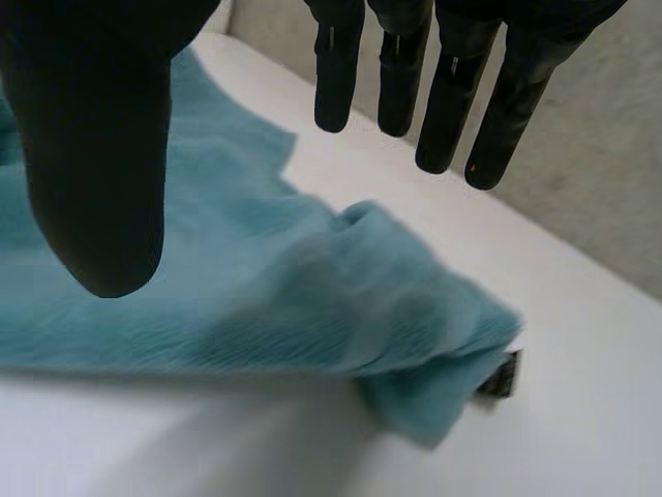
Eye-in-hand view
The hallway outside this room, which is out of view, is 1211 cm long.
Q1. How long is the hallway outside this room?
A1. The hallway is 1211 cm long.

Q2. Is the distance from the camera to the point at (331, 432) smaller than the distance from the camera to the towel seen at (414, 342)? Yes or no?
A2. no

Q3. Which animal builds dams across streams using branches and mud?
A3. The beaver

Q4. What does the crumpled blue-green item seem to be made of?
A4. Soft fabric

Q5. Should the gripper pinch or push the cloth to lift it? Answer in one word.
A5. Pinch

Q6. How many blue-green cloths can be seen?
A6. Just one

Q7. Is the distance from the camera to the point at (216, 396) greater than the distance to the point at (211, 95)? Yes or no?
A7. no

